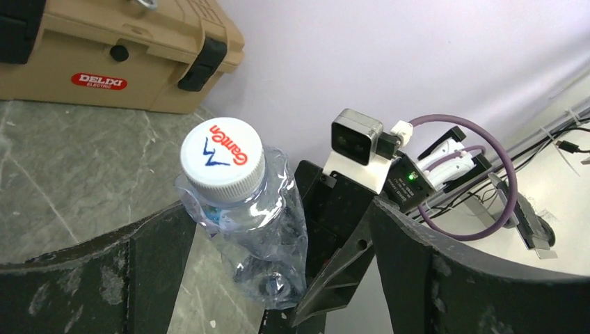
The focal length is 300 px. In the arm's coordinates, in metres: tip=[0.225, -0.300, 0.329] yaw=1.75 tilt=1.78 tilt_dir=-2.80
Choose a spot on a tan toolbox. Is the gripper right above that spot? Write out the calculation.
Tan toolbox: at (124, 53)
Spot straight below the gripper: below the picture
Gap right in the picture ≈ -0.182 m
Gap up in the picture ≈ 0.339 m
Picture right, in the arm's axes = (cos(yaw), sin(yaw)) = (cos(1.75), sin(1.75)) = (-0.178, 0.984)
Picture up, in the arm's axes = (-sin(yaw), cos(yaw)) = (-0.984, -0.178)
Move = gap right · picture right + gap up · picture up = -0.182 · (-0.178, 0.984) + 0.339 · (-0.984, -0.178) = (-0.301, -0.239) m
Goal = tip + move = (0.225, -0.300) + (-0.301, -0.239) = (-0.076, -0.539) m
Distance to move = √((-0.301)² + (-0.239)²) = 0.384 m
Lined up (within 0.02 m)? 0.384 ≥ 0.02, so no
